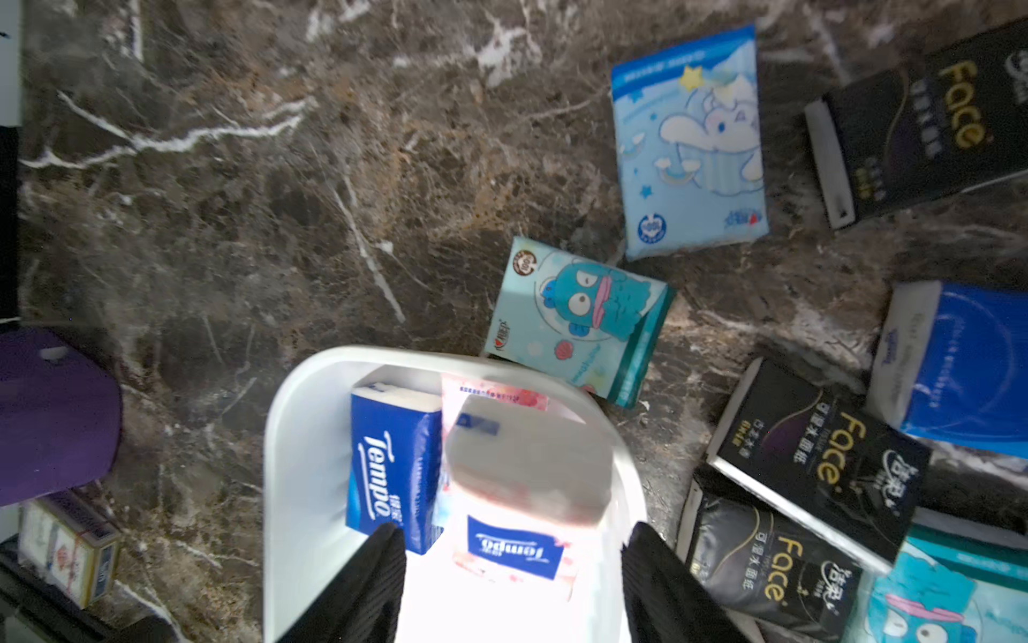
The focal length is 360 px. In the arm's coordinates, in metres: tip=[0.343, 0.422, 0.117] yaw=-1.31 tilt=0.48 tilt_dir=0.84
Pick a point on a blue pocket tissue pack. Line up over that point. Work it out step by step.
Blue pocket tissue pack: at (394, 416)
Where the gripper would land: (563, 418)
Offset right in the image: about -0.075 m
Offset up in the image: about 0.007 m
Image right, in the arm's axes = (cos(yaw), sin(yaw)) = (cos(-1.31), sin(-1.31)) = (0.258, -0.966)
Image up, in the arm's axes = (-sin(yaw), cos(yaw)) = (0.966, 0.258)
Move = offset right * image right + offset up * image up = -0.075 * (0.258, -0.966) + 0.007 * (0.966, 0.258) = (-0.013, 0.074) m
Goal = tip + move = (0.343, 0.422) + (-0.013, 0.074) = (0.330, 0.496) m
Length of the move = sqrt((-0.013)^2 + 0.074^2) = 0.075 m
Lined up already (within 0.02 m)? 0.075 >= 0.02, so no
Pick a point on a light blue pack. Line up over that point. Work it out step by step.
Light blue pack: at (687, 119)
Where the gripper would land: (563, 418)
Offset right in the image: about 0.050 m
Offset up in the image: about 0.123 m
Image right, in the arm's axes = (cos(yaw), sin(yaw)) = (cos(-1.31), sin(-1.31)) = (0.258, -0.966)
Image up, in the arm's axes = (-sin(yaw), cos(yaw)) = (0.966, 0.258)
Move = offset right * image right + offset up * image up = 0.050 * (0.258, -0.966) + 0.123 * (0.966, 0.258) = (0.132, -0.017) m
Goal = tip + move = (0.343, 0.422) + (0.132, -0.017) = (0.475, 0.405) m
Length of the move = sqrt(0.132^2 + (-0.017)^2) = 0.133 m
Lined up already (within 0.02 m)? 0.133 >= 0.02, so no
